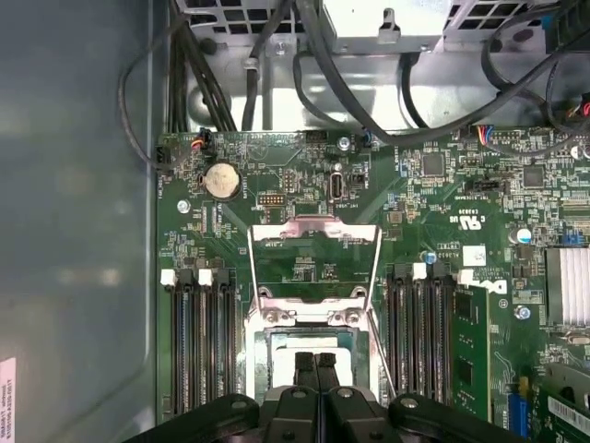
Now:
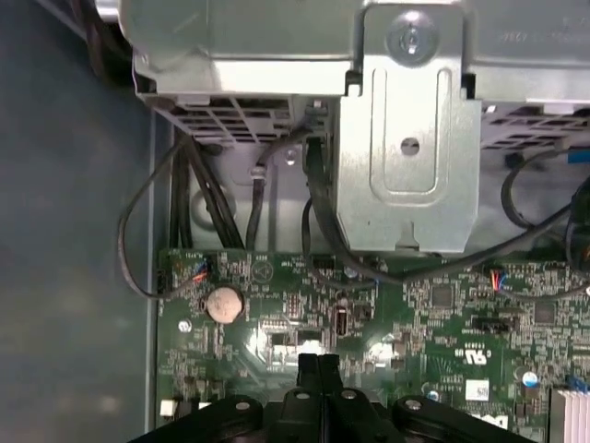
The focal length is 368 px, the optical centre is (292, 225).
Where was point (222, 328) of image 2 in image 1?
[220, 206]
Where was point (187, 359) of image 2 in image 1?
[187, 240]
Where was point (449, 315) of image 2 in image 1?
[441, 183]
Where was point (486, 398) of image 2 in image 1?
[483, 263]
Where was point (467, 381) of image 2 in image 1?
[464, 247]
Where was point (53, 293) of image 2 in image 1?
[57, 87]
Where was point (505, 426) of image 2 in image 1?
[505, 290]
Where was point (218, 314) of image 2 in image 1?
[216, 189]
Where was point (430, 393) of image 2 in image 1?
[427, 260]
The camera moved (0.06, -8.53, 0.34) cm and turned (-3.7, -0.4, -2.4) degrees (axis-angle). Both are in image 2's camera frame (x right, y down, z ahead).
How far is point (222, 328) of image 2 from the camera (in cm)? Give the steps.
Match in image 1: (220, 206)
Lens distortion: small
Without the rotation = (220, 206) rotated by (3.7, 0.4, 2.4) degrees = (224, 179)
Parallax in y = 179 - 328 = -149 px
Pixels from centre = 179 - 225 = -46 px
Depth = (focal length * move down - pixels from centre * move ahead) / parallax = (368 * (-8.53) - (-46) * 0.34) / (-149) = (-3139.04 - (-15.64)) / (-149) = -3123.4 / (-149) = 21.0 cm
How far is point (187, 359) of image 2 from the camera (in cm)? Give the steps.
Match in image 1: (187, 240)
Lens distortion: small
Without the rotation = (187, 240) rotated by (3.7, 0.4, 2.4) degrees = (190, 212)
Parallax in y = 212 - 359 = -147 px
Pixels from centre = 212 - 225 = -13 px
Depth = (focal length * move down - pixels from centre * move ahead) / parallax = (368 * (-8.53) - (-13) * 0.34) / (-147) = (-3139.04 - (-4.42)) / (-147) = -3134.62 / (-147) = 21.3 cm
